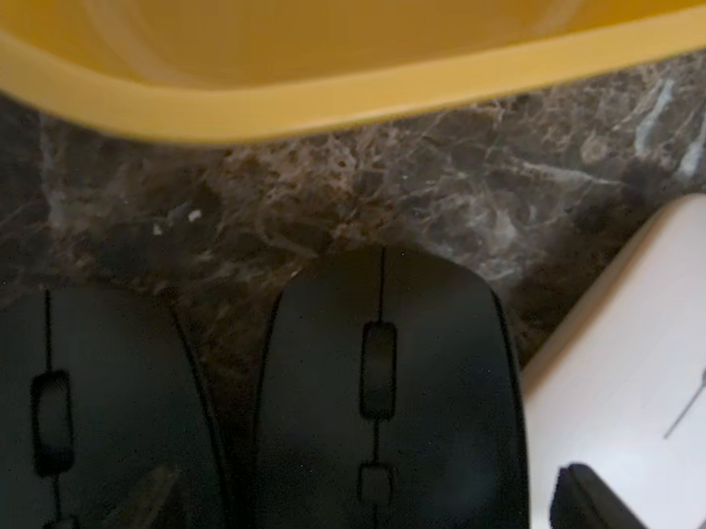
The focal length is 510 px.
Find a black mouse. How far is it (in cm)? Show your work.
Position in the image: (390, 524)
Edge pixels: (255, 455), (525, 455)
Apparent size = 525 − 255 = 270 px
Actual size ≈ 5.3 cm
Distance = focal length × actual size / apparent size = 510 × 5.3 / 270 = 10.0 cm
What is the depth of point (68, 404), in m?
0.100
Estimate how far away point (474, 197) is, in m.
0.139
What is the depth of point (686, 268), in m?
0.127
